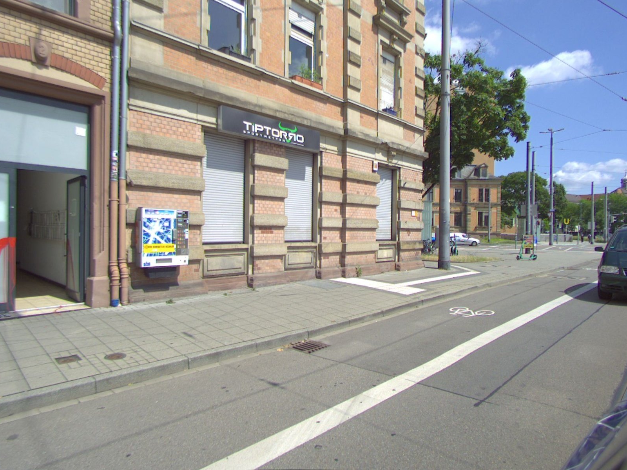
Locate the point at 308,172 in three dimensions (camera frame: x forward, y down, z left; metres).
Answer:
(10.54, -1.64, 0.14)

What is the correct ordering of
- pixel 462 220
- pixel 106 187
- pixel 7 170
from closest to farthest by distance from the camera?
1. pixel 7 170
2. pixel 106 187
3. pixel 462 220

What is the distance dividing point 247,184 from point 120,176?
293 centimetres

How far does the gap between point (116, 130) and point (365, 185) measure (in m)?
7.14

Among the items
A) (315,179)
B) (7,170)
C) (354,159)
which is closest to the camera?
(7,170)

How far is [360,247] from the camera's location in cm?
1146

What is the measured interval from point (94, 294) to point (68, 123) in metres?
2.83

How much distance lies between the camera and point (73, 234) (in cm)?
716

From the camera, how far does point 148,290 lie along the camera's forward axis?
7.03 metres

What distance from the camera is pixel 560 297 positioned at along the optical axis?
9316 millimetres

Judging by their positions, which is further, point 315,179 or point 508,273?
point 508,273

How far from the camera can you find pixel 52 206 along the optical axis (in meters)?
8.98

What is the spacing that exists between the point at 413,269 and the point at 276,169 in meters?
6.52

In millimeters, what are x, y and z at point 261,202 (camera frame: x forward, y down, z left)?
(9037, -731, 1231)

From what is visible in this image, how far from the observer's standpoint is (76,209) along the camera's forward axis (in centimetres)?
685

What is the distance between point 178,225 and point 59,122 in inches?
98.8

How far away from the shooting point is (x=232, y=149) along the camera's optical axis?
875 centimetres

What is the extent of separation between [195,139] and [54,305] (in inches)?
151

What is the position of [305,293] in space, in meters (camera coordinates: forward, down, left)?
(8.36, 1.20, 0.19)

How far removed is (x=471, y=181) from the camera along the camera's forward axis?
71.6m

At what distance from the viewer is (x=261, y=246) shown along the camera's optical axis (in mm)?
8985

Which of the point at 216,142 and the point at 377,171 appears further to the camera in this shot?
the point at 377,171

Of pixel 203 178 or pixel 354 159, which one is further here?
pixel 354 159
